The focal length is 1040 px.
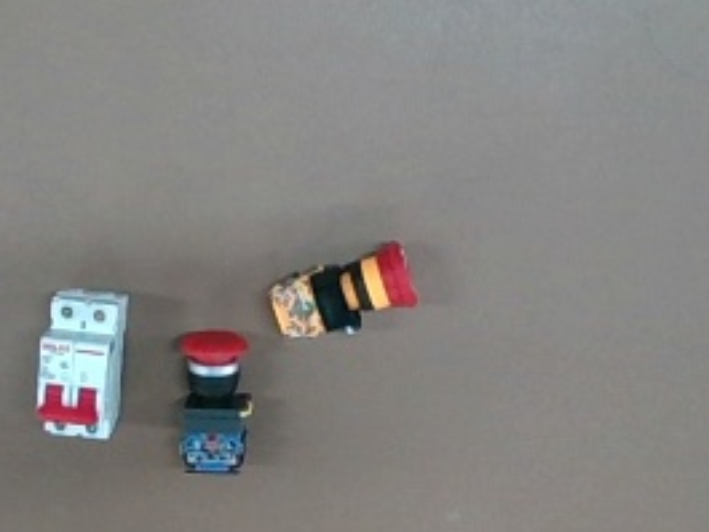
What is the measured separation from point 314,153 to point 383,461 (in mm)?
185

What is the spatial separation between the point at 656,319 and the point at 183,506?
0.301 meters

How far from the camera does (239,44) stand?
1.880 ft

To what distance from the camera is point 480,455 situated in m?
0.614

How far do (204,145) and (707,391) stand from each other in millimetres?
325

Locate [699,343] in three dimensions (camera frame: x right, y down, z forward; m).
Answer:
(0.200, 0.046, 0.606)

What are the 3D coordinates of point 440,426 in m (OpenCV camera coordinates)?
(0.050, 0.096, 0.610)

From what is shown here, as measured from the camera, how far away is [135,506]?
614mm

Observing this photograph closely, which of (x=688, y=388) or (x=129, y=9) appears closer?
(x=129, y=9)

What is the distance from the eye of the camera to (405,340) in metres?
0.601

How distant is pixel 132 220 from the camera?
58.7 centimetres

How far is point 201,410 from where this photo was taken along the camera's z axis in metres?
0.580

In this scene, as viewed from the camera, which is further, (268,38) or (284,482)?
(284,482)

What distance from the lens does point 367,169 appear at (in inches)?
23.04

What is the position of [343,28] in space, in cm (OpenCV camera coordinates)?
(-0.6, -12.6, 57.2)

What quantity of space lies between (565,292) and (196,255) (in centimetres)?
21.2

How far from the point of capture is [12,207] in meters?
0.584

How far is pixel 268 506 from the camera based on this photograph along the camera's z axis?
2.021ft

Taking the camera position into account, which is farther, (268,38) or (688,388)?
(688,388)

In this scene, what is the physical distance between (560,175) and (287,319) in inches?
6.77
